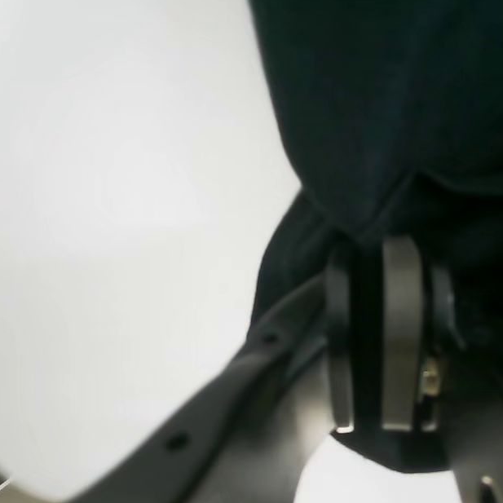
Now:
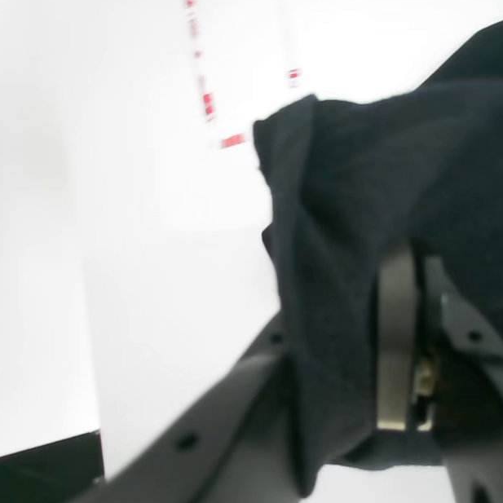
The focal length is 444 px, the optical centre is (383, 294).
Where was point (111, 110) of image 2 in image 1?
out of view
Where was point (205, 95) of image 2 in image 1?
out of view
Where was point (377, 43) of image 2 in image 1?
out of view
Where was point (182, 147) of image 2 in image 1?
out of view
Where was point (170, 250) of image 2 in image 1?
out of view
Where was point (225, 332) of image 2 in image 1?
[19, 93]
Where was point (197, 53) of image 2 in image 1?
out of view
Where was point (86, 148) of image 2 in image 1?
out of view
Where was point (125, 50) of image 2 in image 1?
out of view
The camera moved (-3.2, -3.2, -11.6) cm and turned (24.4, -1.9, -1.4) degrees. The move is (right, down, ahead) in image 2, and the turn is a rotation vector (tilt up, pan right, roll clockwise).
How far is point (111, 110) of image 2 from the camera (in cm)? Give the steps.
Match in image 1: out of view, so can't triangulate
Depth by eye ≈ 38.7 cm
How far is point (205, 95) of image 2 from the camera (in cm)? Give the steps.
Match in image 1: out of view, so can't triangulate
Depth by eye ≈ 35.0 cm
